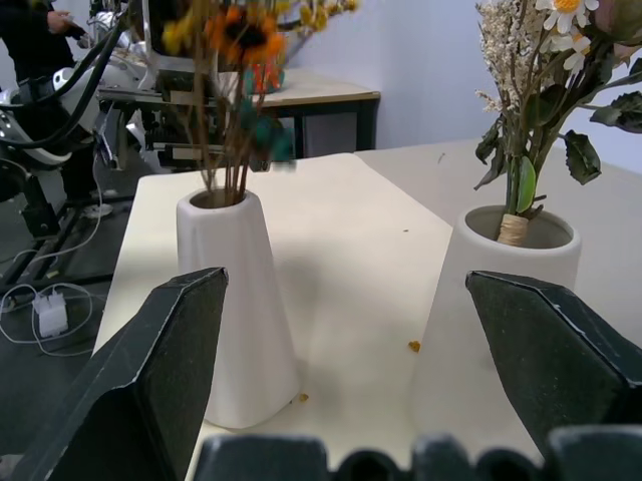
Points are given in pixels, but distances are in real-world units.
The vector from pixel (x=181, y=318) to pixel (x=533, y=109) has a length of 181 mm.
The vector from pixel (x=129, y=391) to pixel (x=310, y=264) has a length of 370 mm.
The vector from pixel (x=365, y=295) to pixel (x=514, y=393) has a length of 293 mm.
